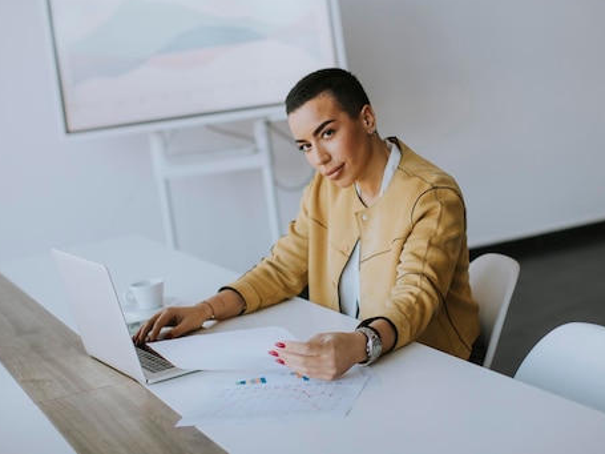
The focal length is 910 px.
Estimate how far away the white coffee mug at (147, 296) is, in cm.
212.7
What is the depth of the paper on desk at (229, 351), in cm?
169.4
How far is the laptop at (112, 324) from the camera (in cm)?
172.2
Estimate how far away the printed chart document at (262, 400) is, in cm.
149.4
